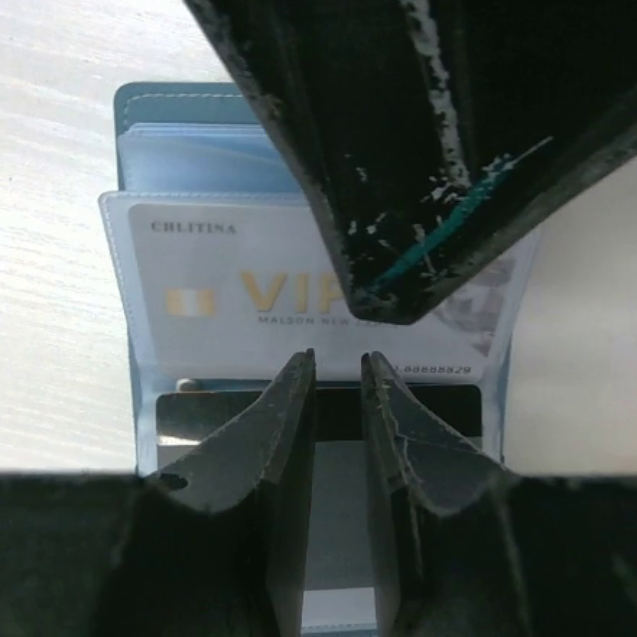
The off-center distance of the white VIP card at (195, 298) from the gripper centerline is 3.0 centimetres left.
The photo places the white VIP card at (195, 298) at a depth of 13.5 centimetres.
